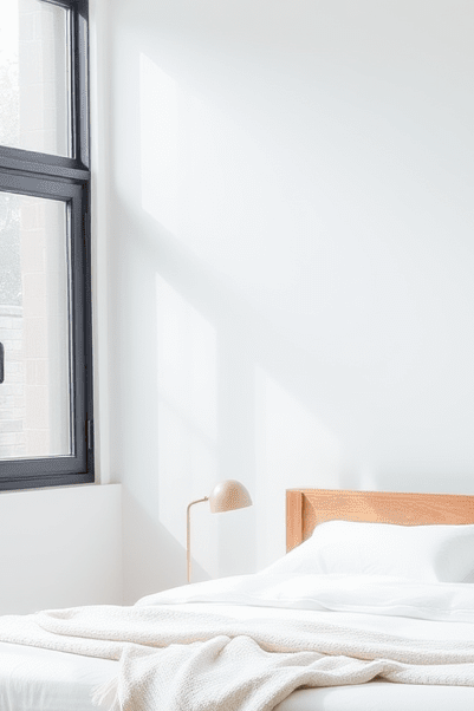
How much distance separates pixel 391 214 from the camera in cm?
553

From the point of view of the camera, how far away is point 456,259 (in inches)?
213

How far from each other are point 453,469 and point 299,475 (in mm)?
612

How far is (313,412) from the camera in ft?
18.6

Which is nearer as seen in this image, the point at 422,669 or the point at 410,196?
the point at 422,669

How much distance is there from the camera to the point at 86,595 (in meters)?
5.97

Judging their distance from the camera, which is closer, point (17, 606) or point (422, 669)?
point (422, 669)

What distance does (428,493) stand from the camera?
5396mm

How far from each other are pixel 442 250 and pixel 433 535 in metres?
1.07

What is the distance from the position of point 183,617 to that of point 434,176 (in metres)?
2.14

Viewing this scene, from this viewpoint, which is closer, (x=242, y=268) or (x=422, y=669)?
(x=422, y=669)

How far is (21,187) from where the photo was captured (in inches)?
231

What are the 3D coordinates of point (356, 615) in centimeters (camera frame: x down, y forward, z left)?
(69, 410, -32)

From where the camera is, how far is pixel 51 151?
6.13 metres

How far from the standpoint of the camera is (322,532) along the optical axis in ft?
17.1

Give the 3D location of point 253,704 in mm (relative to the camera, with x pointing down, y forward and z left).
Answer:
(720, 3181, -32)

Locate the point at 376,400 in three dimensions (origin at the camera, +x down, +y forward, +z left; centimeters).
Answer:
(16, 555, -49)

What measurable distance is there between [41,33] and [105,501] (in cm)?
176

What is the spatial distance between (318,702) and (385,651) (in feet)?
1.07

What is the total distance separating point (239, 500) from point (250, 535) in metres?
0.73

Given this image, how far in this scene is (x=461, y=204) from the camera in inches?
212
